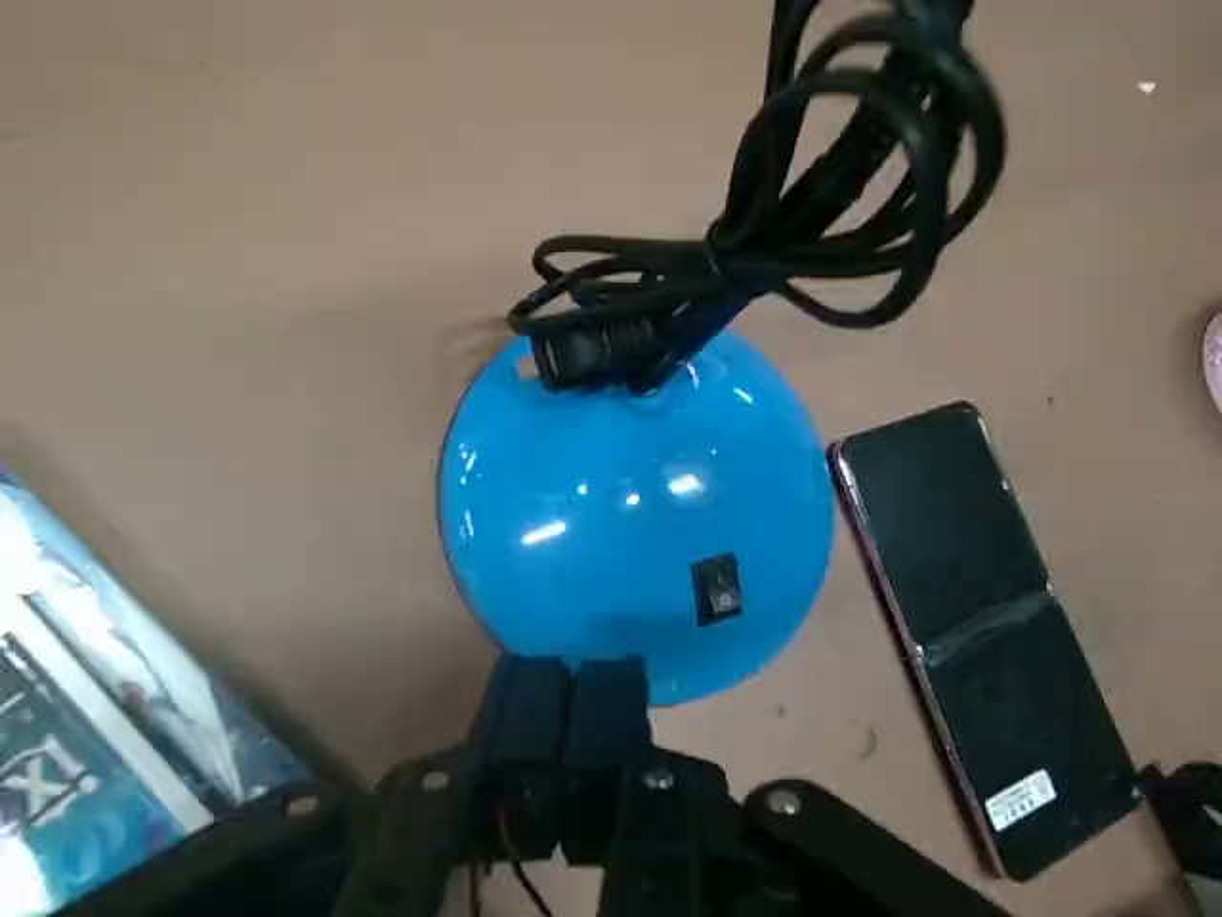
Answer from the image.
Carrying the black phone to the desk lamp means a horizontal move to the left in the frame.
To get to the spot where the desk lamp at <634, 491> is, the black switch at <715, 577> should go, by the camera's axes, 2 cm left, 2 cm up and 3 cm forward.
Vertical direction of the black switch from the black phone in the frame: up
